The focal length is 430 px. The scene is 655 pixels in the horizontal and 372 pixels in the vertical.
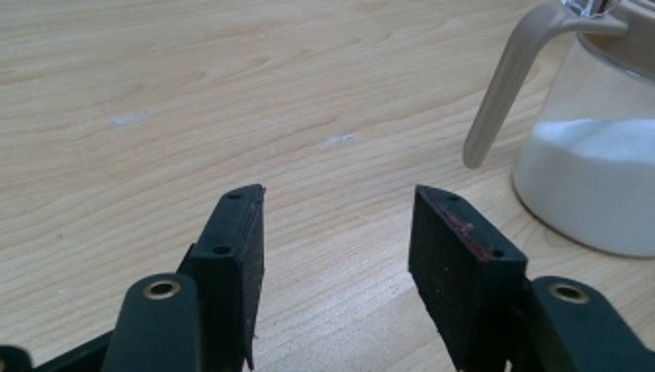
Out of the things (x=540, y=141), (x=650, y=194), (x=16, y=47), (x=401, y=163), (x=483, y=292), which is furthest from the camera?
(x=16, y=47)

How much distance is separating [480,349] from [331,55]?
0.283m

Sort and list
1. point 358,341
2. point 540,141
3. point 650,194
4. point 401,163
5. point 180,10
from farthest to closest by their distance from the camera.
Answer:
point 180,10 → point 401,163 → point 540,141 → point 650,194 → point 358,341

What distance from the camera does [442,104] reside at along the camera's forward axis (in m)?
0.282

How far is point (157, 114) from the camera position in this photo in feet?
0.822

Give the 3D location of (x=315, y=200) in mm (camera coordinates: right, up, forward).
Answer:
(-6, -7, 204)

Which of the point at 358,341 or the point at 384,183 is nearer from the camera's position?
the point at 358,341

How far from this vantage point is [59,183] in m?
0.198

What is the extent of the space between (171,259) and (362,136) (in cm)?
12.9

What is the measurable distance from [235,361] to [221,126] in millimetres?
185

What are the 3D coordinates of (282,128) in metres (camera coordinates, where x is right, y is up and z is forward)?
(-0.027, 0.034, 0.248)

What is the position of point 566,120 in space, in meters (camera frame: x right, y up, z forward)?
(0.099, 0.027, 0.183)

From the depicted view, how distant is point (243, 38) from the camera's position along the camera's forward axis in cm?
34.3

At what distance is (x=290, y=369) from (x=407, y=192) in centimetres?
10.7

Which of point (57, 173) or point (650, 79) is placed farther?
point (57, 173)

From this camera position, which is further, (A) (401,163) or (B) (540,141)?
(A) (401,163)

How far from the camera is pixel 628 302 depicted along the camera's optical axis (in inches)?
6.81

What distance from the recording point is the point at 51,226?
177mm

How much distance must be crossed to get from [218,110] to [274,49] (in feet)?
0.318

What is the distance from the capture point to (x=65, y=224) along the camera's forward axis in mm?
179

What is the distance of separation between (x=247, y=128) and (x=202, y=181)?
51 mm

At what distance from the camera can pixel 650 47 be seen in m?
0.146

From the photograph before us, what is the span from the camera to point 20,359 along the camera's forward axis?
0.053 m
